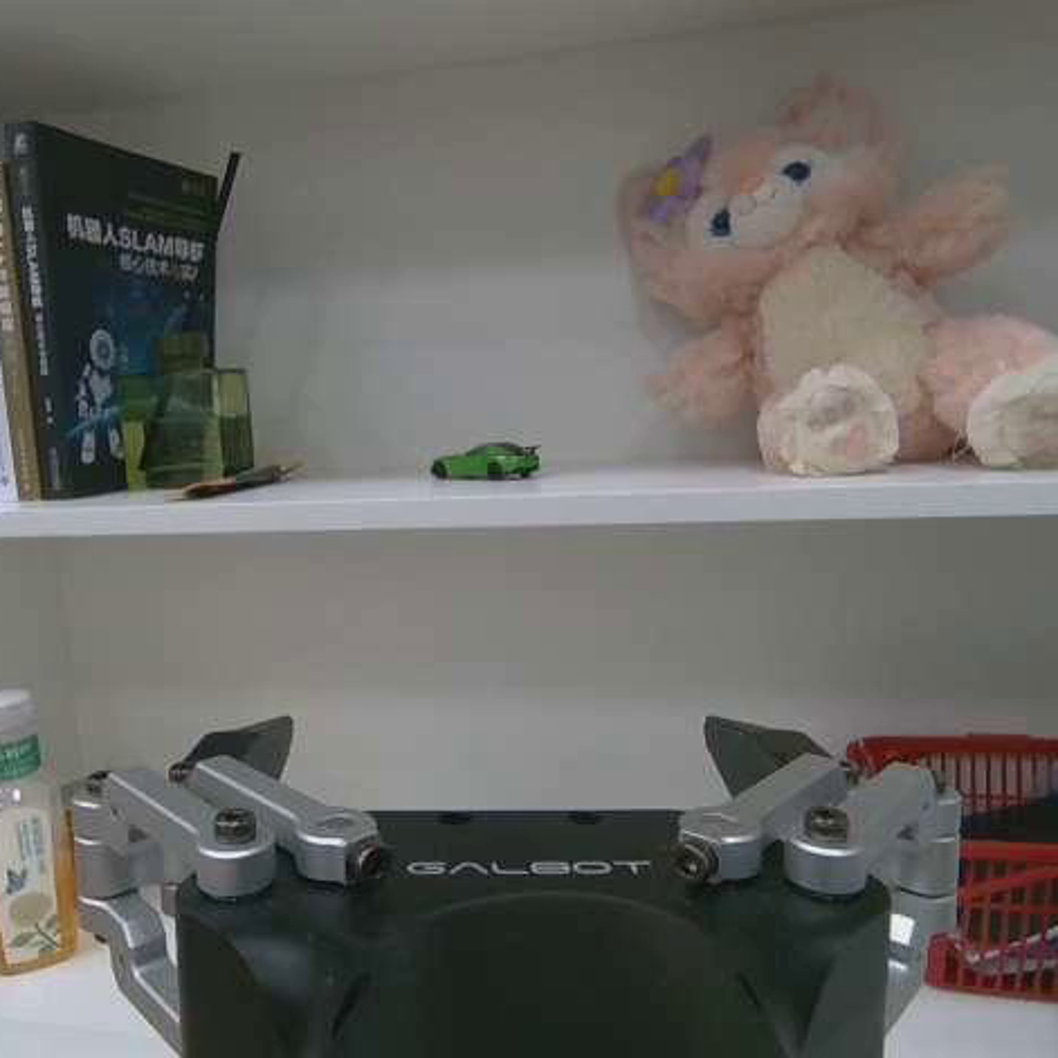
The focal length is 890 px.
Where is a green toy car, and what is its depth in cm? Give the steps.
Location: (484, 461)
Edge pixels: (432, 463), (539, 459)
Size in pixels = √((539 − 432)² + (463 − 459)²) = 107 px
Actual size ≈ 7.9 cm
Distance from the camera = focal length × actual size / size in pixels = 890 × 7.9 / 107 = 65.7 cm
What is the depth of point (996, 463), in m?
0.507
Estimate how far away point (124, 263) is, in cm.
67.9
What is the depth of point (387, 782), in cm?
82.1
